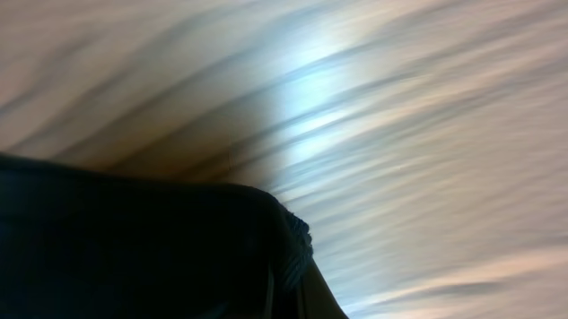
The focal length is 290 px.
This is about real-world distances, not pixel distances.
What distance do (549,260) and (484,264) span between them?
0.115ft

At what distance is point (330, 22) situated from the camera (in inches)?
4.35

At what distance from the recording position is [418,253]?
0.411 feet

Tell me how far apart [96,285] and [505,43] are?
19.6 cm

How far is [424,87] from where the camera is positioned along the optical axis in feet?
0.39

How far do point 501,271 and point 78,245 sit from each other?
181 mm

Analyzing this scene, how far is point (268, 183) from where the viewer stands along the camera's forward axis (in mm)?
113

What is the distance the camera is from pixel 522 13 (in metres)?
0.12

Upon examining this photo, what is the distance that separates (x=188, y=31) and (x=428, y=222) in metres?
0.12

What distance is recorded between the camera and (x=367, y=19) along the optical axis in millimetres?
113

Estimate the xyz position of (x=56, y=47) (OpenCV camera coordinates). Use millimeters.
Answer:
(-76, -38, 98)

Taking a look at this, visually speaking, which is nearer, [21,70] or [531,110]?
[21,70]

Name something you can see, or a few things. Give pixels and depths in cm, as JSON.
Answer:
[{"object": "black fabric", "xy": [133, 249], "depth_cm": 11.2}]

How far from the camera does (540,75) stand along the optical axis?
0.13 m

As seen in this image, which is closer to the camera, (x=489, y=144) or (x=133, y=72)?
(x=133, y=72)

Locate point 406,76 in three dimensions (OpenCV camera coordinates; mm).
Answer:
(49, -34, 117)

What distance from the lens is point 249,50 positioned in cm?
10.7
